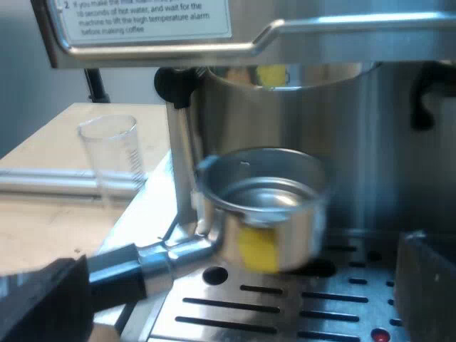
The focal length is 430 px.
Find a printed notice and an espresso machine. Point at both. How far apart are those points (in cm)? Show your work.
Printed notice: pixel (102, 21), depth ≈ 17.6 cm
Espresso machine: pixel (311, 124), depth ≈ 30.2 cm
Offset across the image ≈ 10.9 cm
Depth offset = 30.2 - 17.6 = 12.6 cm
Total distance = √(offset across the image² + depth offset²) = √(10.9² + 12.6²) = 16.7 cm
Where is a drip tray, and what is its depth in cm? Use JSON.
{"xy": [336, 299], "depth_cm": 28.9}
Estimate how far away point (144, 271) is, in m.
0.204
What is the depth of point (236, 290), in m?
0.300
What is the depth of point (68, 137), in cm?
66.1
